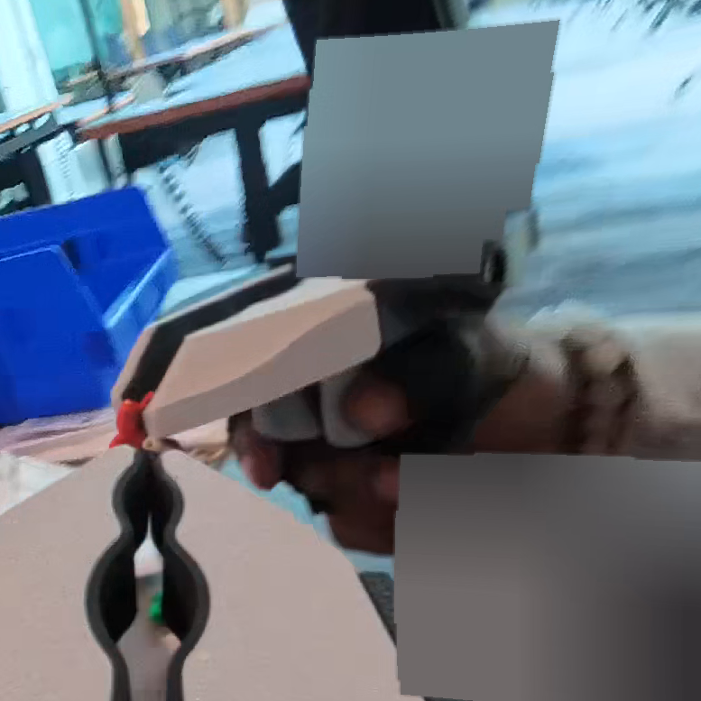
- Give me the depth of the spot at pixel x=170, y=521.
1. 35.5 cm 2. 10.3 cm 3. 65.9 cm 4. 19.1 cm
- 2. 10.3 cm
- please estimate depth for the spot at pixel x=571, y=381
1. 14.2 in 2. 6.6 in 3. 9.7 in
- 3. 9.7 in
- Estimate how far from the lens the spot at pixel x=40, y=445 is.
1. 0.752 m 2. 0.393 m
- 2. 0.393 m
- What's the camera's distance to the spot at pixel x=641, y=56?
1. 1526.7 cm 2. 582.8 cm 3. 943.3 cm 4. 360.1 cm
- 2. 582.8 cm
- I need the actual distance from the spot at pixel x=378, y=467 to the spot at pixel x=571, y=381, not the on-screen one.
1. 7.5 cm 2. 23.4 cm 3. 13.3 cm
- 1. 7.5 cm
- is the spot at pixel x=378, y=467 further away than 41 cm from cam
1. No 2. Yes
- 1. No
